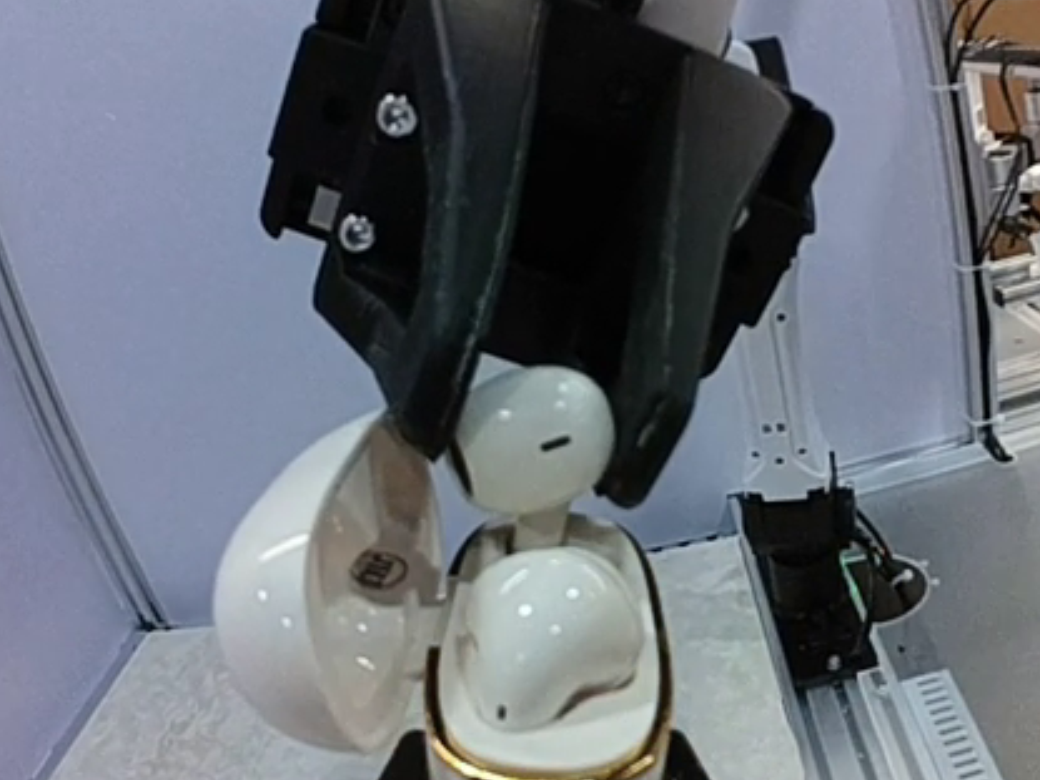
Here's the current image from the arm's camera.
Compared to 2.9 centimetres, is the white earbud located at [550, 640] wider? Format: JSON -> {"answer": false}
